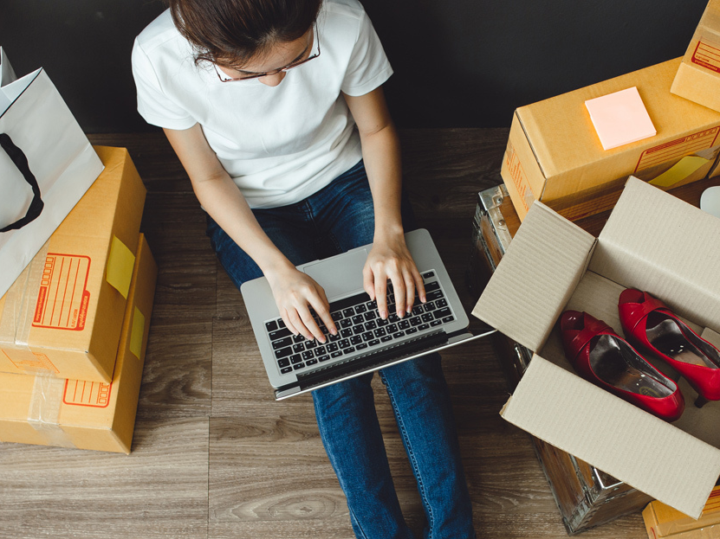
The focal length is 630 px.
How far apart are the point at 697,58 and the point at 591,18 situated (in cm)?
44

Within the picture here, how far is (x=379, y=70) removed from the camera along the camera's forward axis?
1.09 meters

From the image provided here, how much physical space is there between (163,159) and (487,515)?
3.83 feet

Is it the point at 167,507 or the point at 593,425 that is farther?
the point at 167,507

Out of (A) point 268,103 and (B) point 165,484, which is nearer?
(A) point 268,103

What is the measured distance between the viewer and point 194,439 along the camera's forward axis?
1374mm

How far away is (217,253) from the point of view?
1264 mm

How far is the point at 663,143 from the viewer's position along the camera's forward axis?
941 mm

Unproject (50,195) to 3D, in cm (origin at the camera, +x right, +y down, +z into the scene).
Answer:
(-57, -14, 116)

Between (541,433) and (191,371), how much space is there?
872 millimetres

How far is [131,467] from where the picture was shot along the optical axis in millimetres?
1356

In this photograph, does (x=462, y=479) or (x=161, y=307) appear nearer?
(x=462, y=479)

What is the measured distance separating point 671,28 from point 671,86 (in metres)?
0.48

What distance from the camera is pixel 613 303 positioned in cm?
103

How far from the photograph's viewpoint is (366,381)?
1.19m

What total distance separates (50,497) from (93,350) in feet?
1.37

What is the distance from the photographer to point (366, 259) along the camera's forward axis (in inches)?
44.2

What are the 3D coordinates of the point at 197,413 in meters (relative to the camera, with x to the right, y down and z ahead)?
(-0.36, 0.32, 1.40)

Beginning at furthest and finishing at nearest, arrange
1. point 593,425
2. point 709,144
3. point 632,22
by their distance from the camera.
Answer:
1. point 632,22
2. point 709,144
3. point 593,425

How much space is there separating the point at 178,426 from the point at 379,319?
59 centimetres

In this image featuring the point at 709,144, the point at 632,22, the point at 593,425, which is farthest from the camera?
the point at 632,22

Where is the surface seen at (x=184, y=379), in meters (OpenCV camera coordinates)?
(-0.40, 0.25, 1.43)

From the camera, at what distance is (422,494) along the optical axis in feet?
3.89
